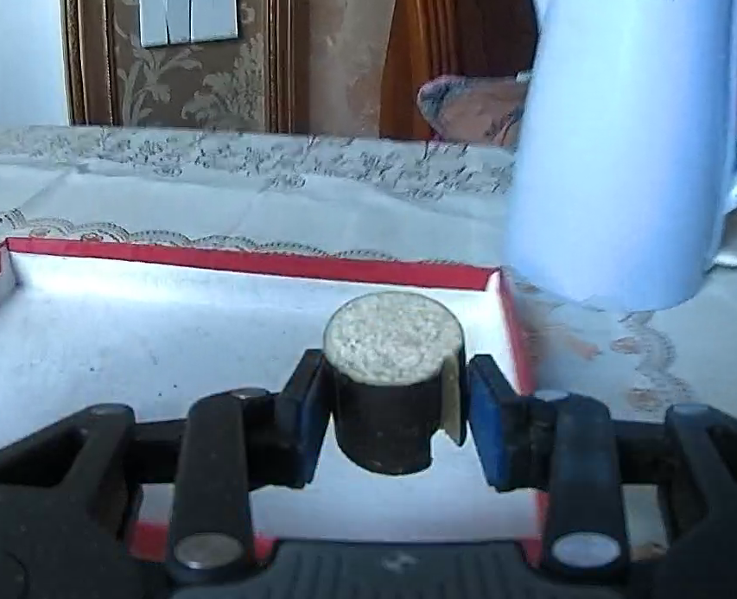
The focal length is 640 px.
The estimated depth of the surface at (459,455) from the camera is 28 cm.
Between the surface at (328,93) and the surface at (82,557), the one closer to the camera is the surface at (82,557).
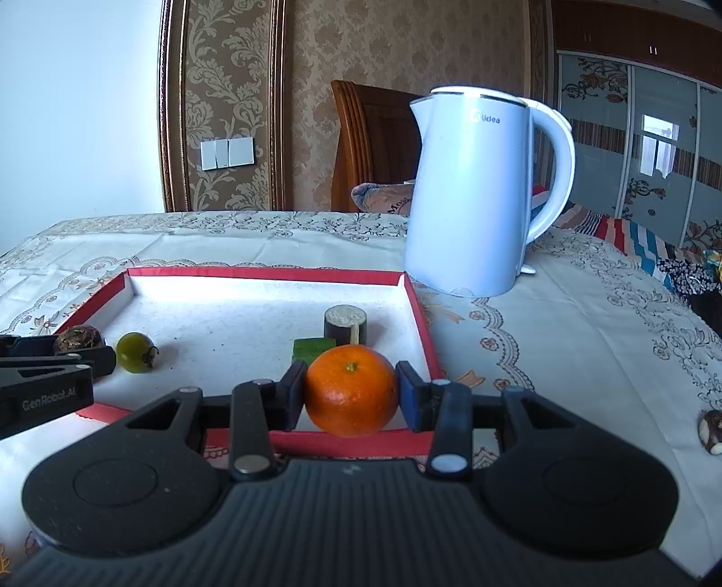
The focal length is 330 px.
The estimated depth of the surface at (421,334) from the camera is 26 cm.
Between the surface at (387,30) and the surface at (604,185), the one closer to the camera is the surface at (387,30).
